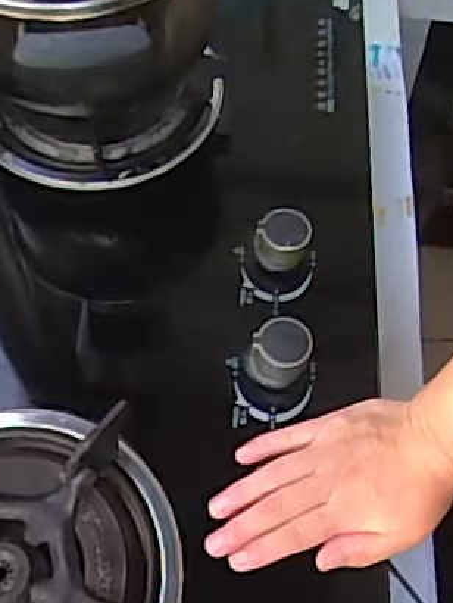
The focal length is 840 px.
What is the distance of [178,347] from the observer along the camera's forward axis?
156.5 centimetres

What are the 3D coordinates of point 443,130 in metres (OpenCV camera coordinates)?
(0.372, -0.294, 1.410)

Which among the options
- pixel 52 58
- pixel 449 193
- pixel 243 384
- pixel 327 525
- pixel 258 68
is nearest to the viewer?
pixel 52 58

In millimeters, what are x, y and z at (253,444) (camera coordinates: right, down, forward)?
(18, 92, 547)

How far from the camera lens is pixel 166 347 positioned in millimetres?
1560

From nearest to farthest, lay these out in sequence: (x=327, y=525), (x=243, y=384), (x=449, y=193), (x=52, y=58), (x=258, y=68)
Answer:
(x=52, y=58), (x=327, y=525), (x=243, y=384), (x=449, y=193), (x=258, y=68)

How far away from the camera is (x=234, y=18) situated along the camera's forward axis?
1.597m

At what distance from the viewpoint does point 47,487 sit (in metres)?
0.527

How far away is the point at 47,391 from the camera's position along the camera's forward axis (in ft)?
4.922

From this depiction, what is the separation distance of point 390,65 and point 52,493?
1.855 ft

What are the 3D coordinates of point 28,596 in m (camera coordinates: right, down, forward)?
(-0.114, 0.170, 0.499)

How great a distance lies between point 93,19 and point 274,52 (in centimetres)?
127.7

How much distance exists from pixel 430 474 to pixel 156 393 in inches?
43.14

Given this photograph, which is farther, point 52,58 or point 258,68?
point 258,68

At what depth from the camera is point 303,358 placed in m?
0.555

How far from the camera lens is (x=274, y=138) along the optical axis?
1.873m

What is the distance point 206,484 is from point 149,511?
1094 millimetres

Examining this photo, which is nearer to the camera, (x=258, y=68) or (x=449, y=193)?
(x=449, y=193)

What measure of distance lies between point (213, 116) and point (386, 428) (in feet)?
1.030

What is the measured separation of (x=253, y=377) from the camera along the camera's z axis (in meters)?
0.584

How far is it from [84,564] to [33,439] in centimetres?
8.9

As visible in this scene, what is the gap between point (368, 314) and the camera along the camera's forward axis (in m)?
2.143

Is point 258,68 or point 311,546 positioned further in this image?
point 258,68
